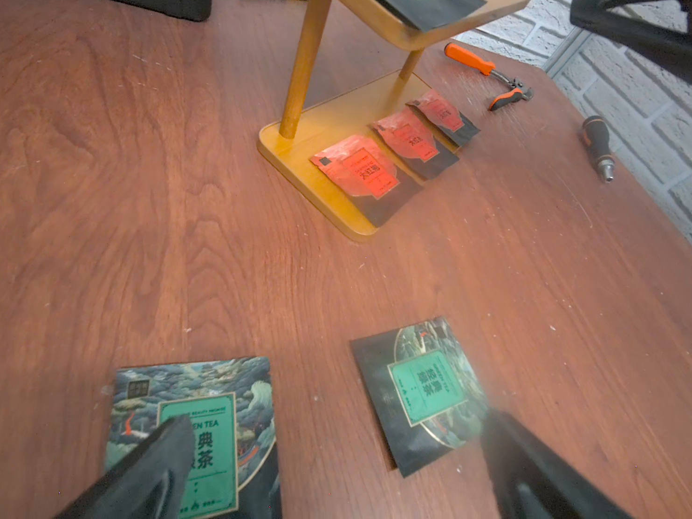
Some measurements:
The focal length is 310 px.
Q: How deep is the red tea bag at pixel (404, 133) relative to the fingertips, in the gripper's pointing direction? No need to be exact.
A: ~306 millimeters
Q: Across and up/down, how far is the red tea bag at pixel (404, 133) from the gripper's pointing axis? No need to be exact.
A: 72 millimeters right and 36 millimeters up
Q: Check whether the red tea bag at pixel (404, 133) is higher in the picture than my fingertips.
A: yes
